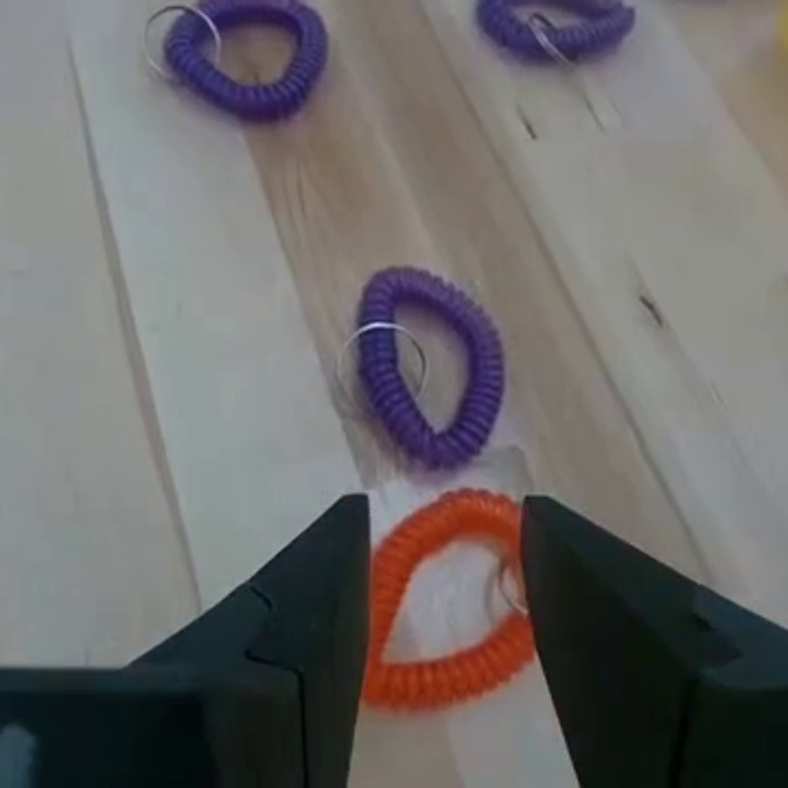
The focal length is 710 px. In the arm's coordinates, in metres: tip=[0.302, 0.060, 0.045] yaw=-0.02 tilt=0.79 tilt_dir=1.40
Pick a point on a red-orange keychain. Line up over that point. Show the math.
Red-orange keychain: pixel (447, 596)
Going straight down, the gripper lands at: (387, 580)
Error right in the picture: about 0.015 m
Error up in the picture: about -0.003 m
Picture right, in the arm's axes = (cos(yaw), sin(yaw)) = (cos(-0.02), sin(-0.02)) = (1.000, -0.020)
Picture up, in the arm's axes = (-sin(yaw), cos(yaw)) = (0.020, 1.000)
Move = error right * picture right + error up * picture up = 0.015 * (1.000, -0.020) + (-0.003) * (0.020, 1.000) = (0.015, -0.003) m
Target = tip + move = (0.302, 0.060) + (0.015, -0.003) = (0.317, 0.057) m
Length of the move = sqrt(0.015^2 + (-0.003)^2) = 0.015 m
Lined up to begin with (within 0.02 m)? 0.015 < 0.02, so yes
